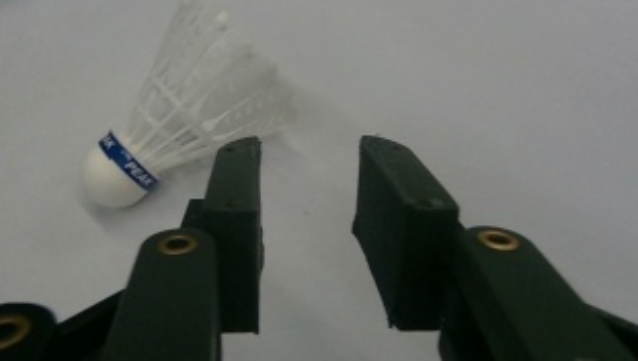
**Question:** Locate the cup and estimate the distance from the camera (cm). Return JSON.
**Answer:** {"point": null, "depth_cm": null}

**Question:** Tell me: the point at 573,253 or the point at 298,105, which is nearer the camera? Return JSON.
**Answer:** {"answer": "point at 573,253"}

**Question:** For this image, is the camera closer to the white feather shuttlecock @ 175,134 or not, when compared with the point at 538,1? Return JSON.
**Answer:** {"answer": true}

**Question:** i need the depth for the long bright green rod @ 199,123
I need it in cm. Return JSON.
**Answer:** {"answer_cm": null}

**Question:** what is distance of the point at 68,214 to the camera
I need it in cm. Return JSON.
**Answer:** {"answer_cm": 16.7}

